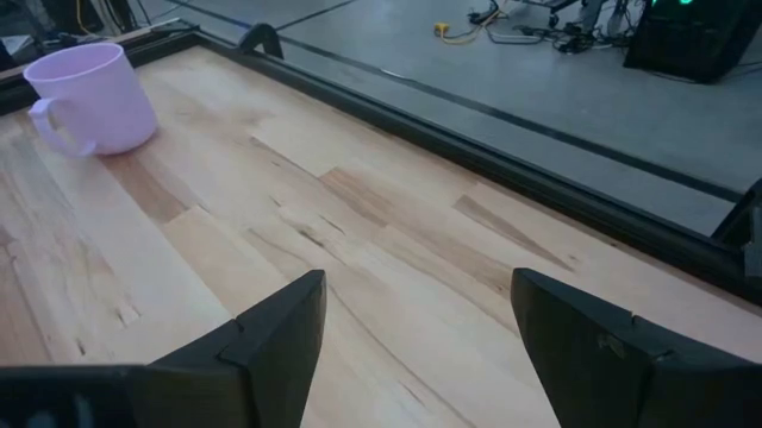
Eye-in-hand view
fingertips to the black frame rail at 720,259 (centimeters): 25.1
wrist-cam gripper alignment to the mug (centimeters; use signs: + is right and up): [-28.3, 5.1]
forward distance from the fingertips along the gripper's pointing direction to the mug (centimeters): 27.3
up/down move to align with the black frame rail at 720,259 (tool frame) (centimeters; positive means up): -5.8
